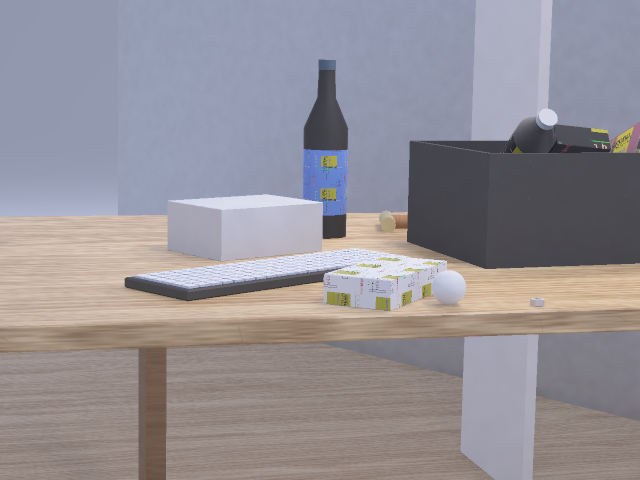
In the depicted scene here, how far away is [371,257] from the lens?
1.920 m

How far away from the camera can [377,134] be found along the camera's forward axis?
18.037ft

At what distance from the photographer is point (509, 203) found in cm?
194.1

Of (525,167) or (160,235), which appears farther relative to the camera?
(160,235)

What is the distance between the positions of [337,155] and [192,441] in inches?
89.56

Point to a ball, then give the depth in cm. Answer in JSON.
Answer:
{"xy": [449, 287], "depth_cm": 162.6}

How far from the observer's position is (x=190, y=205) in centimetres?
201.5

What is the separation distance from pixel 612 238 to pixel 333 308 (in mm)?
589

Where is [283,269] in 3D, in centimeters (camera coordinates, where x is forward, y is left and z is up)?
(179.4, 5.0, -4.0)

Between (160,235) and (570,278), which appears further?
(160,235)

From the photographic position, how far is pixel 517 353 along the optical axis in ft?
12.393

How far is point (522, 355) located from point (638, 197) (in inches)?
69.98

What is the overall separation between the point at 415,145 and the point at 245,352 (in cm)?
355.1

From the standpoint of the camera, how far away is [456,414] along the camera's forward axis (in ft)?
15.440

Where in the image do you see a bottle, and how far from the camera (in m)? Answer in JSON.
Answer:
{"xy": [327, 154], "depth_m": 2.223}

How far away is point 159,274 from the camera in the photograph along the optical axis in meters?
1.733

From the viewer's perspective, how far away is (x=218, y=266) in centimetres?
180.9

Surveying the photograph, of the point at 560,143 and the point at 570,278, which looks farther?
the point at 560,143

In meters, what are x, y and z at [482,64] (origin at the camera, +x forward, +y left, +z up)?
(4.008, -0.493, 0.532)
